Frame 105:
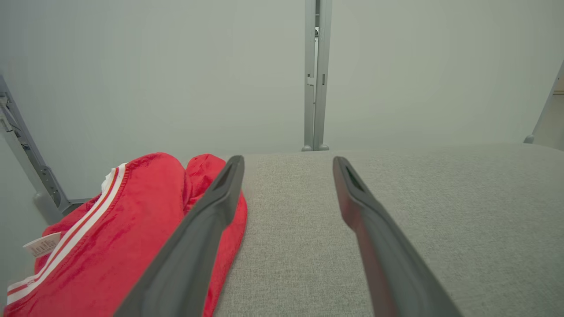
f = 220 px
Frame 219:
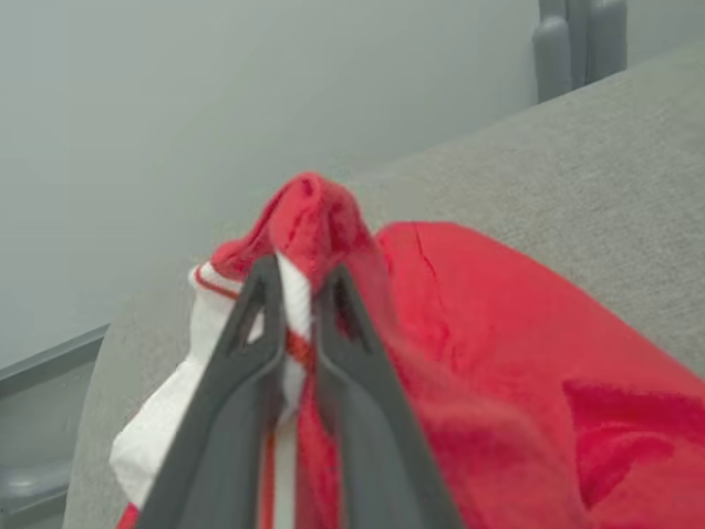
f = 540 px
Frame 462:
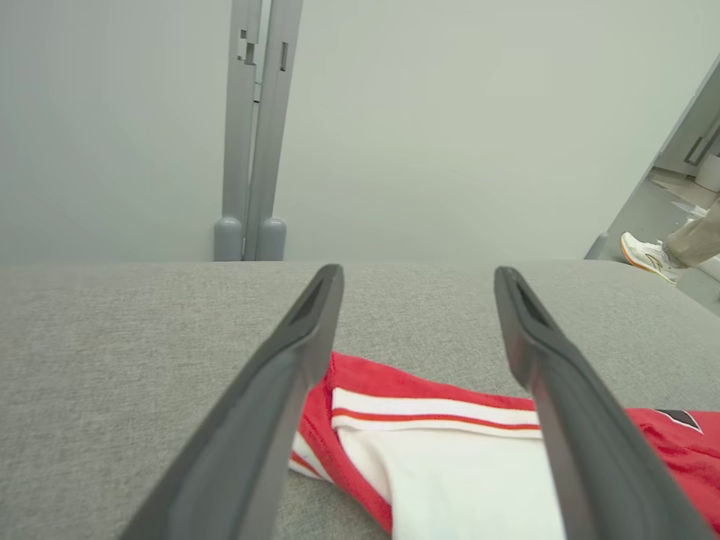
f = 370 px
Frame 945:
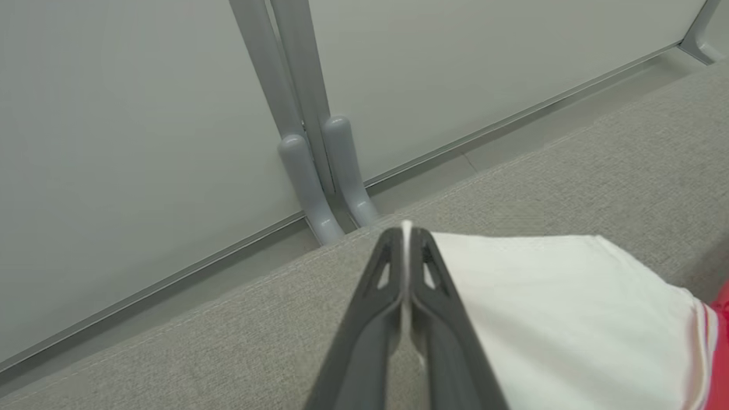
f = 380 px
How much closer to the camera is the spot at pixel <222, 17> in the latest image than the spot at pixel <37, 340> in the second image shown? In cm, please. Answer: 41.1 centimeters
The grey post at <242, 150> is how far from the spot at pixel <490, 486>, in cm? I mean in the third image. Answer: 51.7 centimeters
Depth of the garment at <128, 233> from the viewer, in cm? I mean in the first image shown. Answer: 22.4 centimeters
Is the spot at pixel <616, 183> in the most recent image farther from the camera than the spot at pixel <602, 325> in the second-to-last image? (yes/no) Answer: no
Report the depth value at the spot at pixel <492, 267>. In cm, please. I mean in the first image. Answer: 22.0 centimeters
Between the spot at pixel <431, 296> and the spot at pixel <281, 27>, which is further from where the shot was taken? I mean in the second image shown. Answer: the spot at pixel <281, 27>
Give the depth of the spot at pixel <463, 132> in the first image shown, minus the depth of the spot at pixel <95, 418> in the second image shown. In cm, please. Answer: 53.5 centimeters
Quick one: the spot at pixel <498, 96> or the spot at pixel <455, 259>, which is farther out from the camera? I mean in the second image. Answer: the spot at pixel <498, 96>
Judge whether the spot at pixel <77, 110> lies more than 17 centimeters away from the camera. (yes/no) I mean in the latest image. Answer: yes
